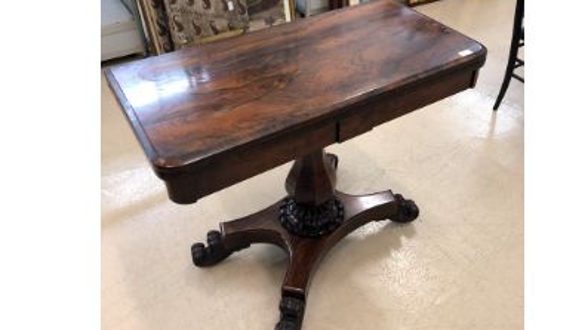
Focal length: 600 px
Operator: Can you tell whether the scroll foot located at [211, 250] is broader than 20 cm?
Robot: no
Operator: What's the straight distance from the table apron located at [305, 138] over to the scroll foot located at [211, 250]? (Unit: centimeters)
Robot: 67.7 cm
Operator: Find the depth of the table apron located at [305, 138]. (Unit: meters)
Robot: 1.403 m
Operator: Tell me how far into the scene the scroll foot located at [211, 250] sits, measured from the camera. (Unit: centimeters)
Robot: 188.7 cm
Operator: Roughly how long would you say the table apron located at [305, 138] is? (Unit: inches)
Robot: 30.3 in
